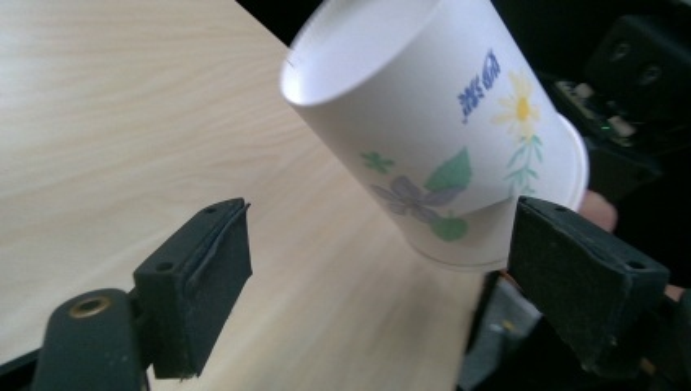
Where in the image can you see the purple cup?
Not in the image
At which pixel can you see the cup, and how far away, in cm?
(x=440, y=123), 8 centimetres
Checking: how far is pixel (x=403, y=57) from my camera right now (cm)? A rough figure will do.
Around 7 centimetres
